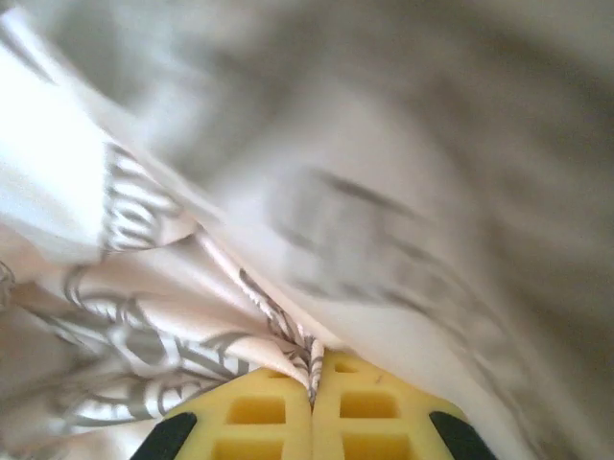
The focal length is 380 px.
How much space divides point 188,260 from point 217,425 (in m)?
0.048

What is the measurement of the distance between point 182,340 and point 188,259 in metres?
0.021

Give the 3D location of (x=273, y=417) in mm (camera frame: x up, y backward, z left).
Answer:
(-36, -72, 7)

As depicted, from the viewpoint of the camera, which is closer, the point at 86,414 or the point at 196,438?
the point at 196,438

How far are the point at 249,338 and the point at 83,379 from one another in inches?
1.97

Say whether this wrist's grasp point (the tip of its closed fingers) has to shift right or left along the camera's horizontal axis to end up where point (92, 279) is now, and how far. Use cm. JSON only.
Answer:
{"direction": "left", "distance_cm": 5.9}

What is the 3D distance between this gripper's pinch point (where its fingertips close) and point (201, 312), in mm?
32

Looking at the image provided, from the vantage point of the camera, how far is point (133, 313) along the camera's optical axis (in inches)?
3.75

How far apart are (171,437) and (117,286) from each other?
5.4 cm

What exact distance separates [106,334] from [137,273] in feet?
0.059

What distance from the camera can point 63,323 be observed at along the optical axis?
101 mm

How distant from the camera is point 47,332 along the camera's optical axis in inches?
4.03

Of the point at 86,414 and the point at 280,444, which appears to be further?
the point at 86,414

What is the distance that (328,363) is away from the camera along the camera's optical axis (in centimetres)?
8.2

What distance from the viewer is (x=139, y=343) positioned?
0.318ft

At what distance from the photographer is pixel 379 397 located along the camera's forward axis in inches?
2.80

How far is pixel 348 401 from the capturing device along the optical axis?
71 mm

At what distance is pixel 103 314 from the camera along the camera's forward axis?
3.88 inches

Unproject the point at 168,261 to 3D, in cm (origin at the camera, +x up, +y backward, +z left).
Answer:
(-0.8, -10.0, 3.7)

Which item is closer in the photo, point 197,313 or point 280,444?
point 280,444

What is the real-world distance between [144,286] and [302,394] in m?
0.054

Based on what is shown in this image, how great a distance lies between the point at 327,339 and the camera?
9.0cm

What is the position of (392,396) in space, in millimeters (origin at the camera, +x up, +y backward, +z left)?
(-31, -69, -16)

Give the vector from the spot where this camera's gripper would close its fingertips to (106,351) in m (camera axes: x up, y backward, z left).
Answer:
(0.003, -0.007, 0.055)
